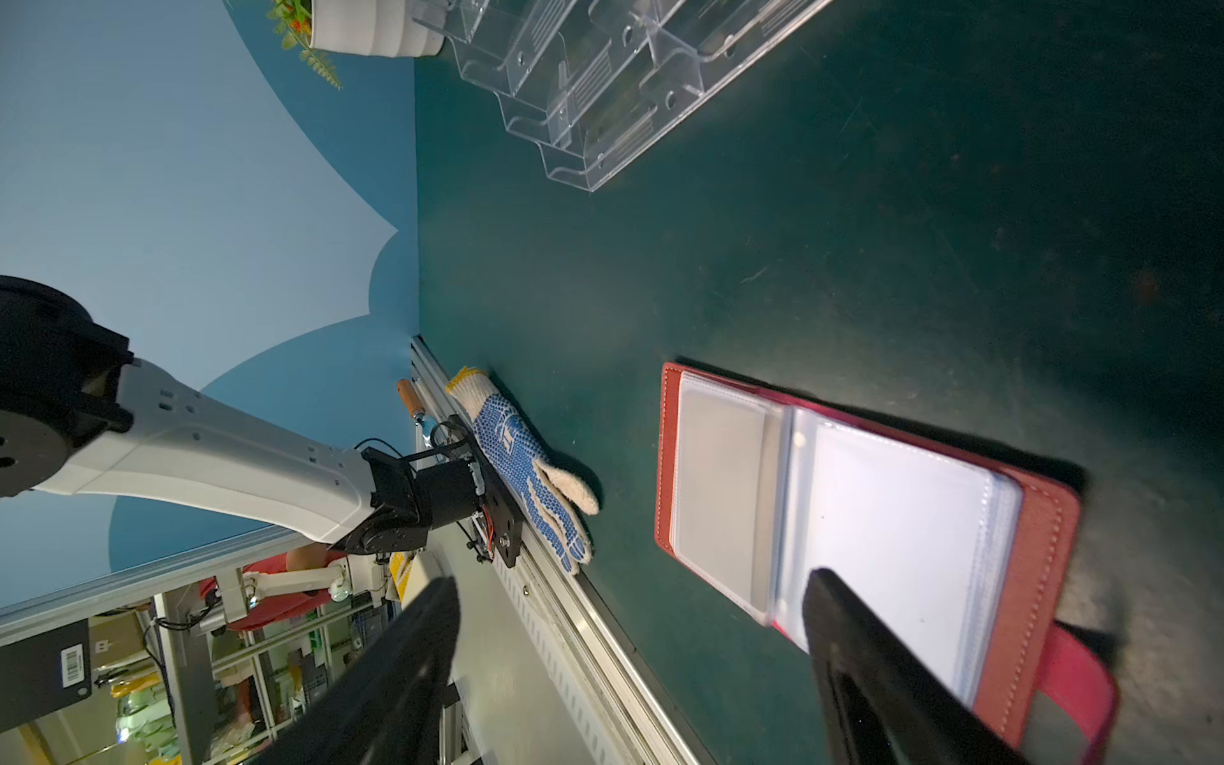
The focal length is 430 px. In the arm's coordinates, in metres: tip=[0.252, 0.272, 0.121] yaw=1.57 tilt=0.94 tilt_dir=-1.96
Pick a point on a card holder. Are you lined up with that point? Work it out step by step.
Card holder: at (1043, 530)
Where the gripper would land if lowered vertically: (849, 486)
Offset right in the picture ≈ 0.051 m
Offset up in the picture ≈ 0.004 m
Picture right, in the arm's axes = (cos(yaw), sin(yaw)) = (cos(1.57), sin(1.57)) = (0.001, 1.000)
Picture up, in the arm's axes = (-sin(yaw), cos(yaw)) = (-1.000, 0.001)
Move = offset right × picture right + offset up × picture up = 0.051 × (0.001, 1.000) + 0.004 × (-1.000, 0.001) = (-0.004, 0.051) m
Goal = tip + move = (0.252, 0.272) + (-0.004, 0.051) = (0.248, 0.323) m
Distance to move = √((-0.004)² + 0.051²) = 0.051 m
Lined up (within 0.02 m)? 0.051 ≥ 0.02, so no
